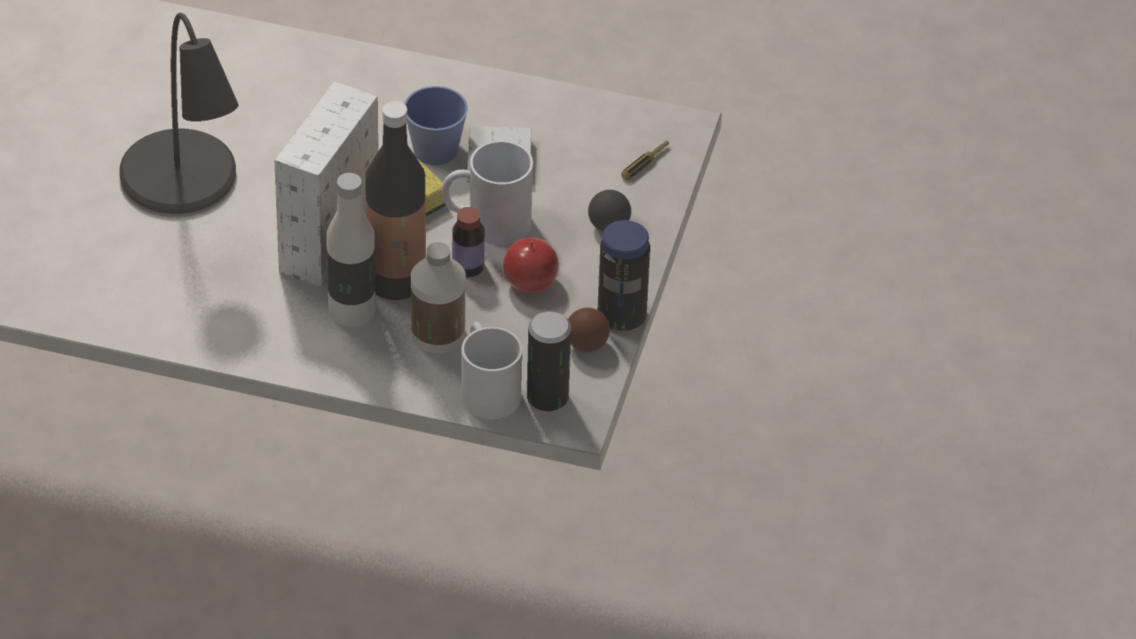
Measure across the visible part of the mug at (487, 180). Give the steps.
Physical span ≈ 12.8 cm
Endpoints: (487, 143), (487, 241)
Span in the image = 241 - 143 = 98 px
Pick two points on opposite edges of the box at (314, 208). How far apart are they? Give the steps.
Physical span ≈ 25.7 cm
Endpoints: (300, 279), (341, 83)
Span in the image = √((341 - 300)² + (279 - 83)²) = 200 px
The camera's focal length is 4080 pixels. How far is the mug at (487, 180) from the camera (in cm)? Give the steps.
Depth = focal length · physical span / span in the image = 4080 · 12.8 / 98 = 532.9 cm
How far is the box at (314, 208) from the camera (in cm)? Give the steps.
Depth = focal length · physical span / span in the image = 4080 · 25.7 / 200 = 524.3 cm
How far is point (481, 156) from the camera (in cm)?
529.3
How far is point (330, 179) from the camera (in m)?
5.15
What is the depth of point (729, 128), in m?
6.57
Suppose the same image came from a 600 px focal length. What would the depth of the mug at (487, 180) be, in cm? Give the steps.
Depth = focal length · physical span / span in the image = 600 · 12.8 / 98 = 78.4 cm
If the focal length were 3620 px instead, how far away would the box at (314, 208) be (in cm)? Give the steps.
Depth = focal length · physical span / span in the image = 3620 · 25.7 / 200 = 465.2 cm
